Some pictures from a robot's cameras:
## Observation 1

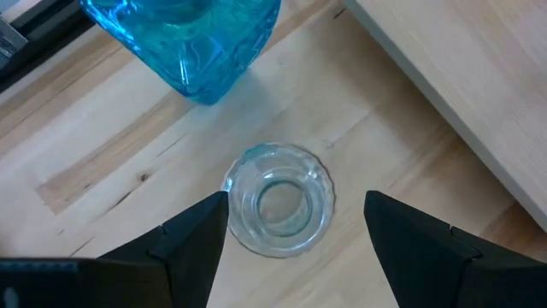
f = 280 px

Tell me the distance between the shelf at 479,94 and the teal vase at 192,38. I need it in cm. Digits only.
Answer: 18.2
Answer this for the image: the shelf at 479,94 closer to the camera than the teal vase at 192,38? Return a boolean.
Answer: false
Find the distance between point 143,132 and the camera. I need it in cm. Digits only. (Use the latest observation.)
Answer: 20.8
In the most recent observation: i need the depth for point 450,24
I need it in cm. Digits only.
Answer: 18.1
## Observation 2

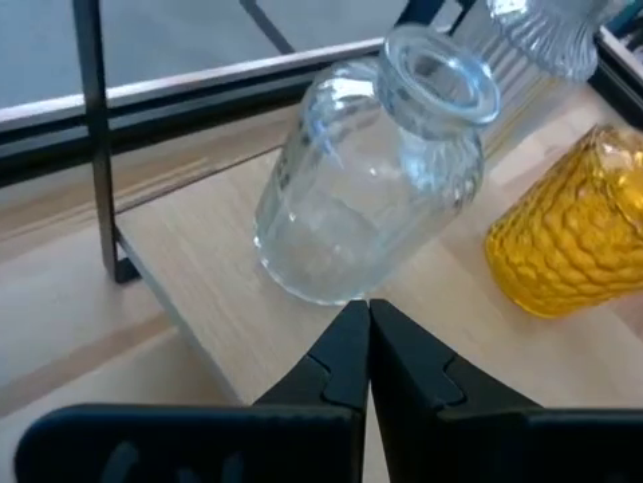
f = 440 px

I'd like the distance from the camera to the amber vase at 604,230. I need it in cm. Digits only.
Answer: 16.6
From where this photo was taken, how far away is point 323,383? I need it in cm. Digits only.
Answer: 6.4
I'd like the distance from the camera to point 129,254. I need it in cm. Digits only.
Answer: 16.5
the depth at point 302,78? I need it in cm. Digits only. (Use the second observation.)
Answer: 29.2
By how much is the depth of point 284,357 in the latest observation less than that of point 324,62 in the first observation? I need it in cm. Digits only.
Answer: 5.9
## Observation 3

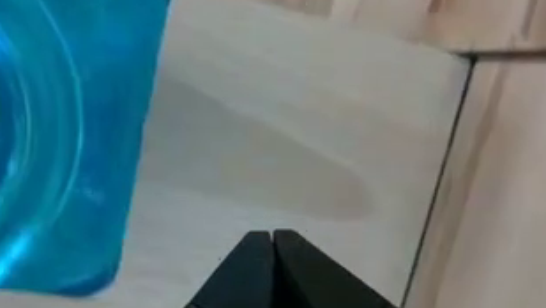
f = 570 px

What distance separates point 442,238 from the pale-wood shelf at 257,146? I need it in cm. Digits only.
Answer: 12.7
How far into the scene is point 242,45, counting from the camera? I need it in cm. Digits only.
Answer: 20.0
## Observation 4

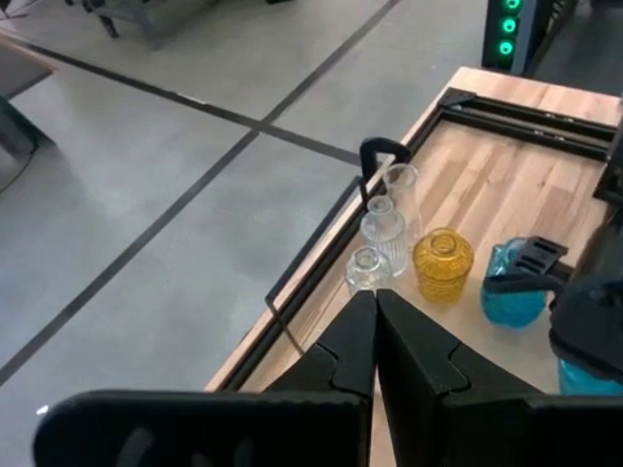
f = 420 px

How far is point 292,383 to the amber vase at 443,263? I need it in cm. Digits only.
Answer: 44.6
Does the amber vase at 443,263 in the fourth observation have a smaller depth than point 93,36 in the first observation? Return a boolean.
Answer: false
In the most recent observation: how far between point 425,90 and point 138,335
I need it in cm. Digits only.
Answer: 189.5
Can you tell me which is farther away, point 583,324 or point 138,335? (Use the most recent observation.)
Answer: point 138,335
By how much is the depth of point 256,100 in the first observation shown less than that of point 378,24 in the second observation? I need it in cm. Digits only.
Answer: 187.3
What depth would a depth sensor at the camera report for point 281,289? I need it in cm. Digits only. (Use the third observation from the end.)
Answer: 17.4
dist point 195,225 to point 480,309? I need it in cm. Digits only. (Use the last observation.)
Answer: 167.1
